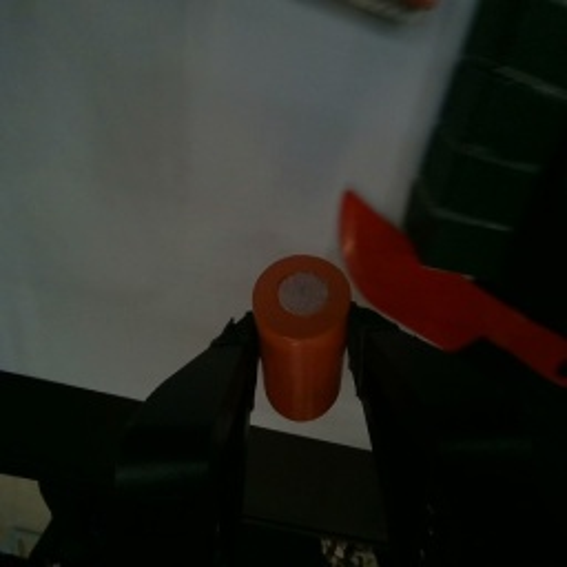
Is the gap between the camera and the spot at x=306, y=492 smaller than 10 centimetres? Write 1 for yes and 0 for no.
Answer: 0
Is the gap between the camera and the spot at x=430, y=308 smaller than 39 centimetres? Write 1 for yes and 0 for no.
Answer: 1
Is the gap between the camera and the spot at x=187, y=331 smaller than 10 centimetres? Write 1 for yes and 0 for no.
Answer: 0
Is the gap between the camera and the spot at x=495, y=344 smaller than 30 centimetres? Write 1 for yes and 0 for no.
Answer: 1
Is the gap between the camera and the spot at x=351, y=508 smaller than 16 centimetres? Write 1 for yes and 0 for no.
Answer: 0
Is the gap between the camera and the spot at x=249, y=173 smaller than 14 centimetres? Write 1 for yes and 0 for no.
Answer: 0
